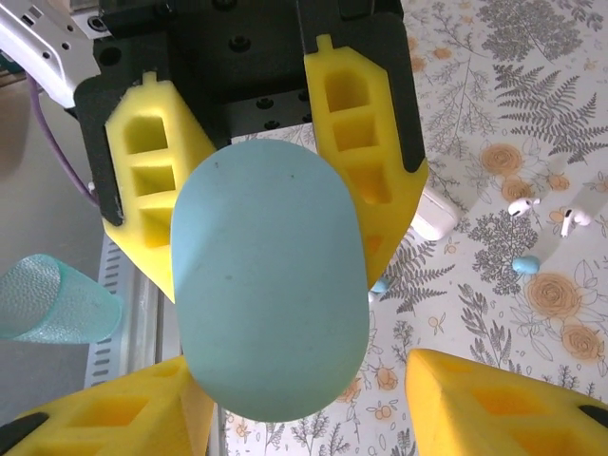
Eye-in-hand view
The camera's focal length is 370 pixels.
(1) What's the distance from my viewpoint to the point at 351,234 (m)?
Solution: 0.08
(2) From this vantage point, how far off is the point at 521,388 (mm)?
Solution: 70
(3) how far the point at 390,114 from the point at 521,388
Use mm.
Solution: 66
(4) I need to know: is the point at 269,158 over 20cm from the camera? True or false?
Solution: false
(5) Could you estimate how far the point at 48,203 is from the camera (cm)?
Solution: 52
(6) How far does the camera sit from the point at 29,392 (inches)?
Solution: 16
